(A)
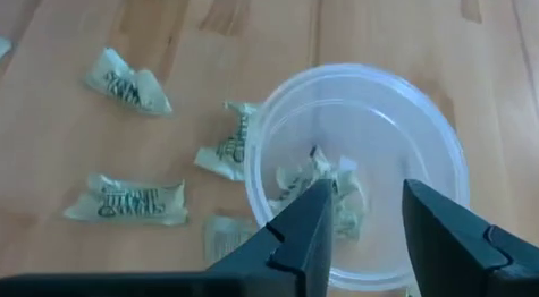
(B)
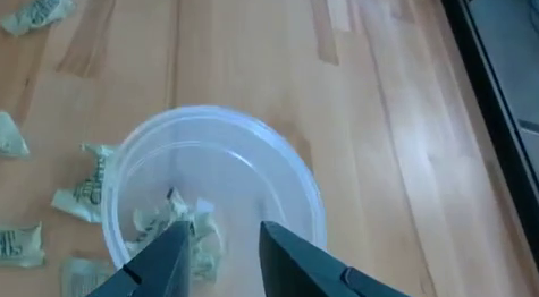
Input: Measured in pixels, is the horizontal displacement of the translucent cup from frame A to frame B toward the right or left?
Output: left
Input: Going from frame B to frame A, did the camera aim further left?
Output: yes
